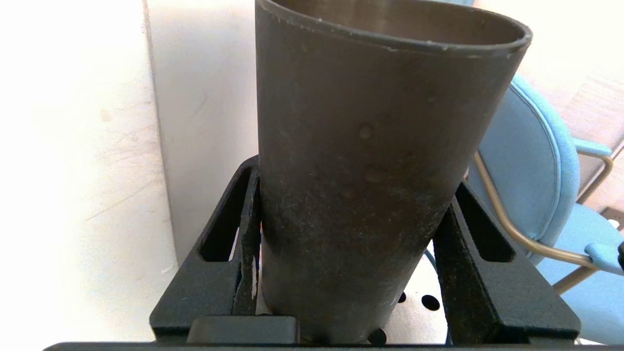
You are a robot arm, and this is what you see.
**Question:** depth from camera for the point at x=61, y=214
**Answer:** 3.8 inches

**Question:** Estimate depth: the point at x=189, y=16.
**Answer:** 3.8 inches

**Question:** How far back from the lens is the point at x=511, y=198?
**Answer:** 23.2 inches

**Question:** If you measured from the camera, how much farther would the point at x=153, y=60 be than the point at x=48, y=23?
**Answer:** 0.8 inches

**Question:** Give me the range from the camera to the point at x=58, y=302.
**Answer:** 4.6 inches

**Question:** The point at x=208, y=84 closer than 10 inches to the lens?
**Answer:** yep

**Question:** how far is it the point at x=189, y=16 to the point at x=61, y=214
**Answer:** 2.8 inches

